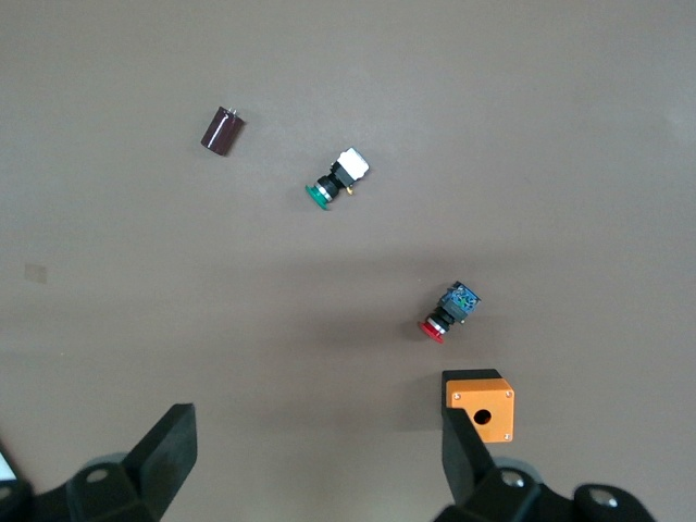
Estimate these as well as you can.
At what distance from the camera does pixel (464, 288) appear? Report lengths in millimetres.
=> Approximately 532 mm.
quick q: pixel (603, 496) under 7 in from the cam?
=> Yep.
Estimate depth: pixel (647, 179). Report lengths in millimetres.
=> Approximately 529 mm.
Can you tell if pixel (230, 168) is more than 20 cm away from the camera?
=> Yep.
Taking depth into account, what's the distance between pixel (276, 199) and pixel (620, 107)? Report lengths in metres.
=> Approximately 0.441 m.
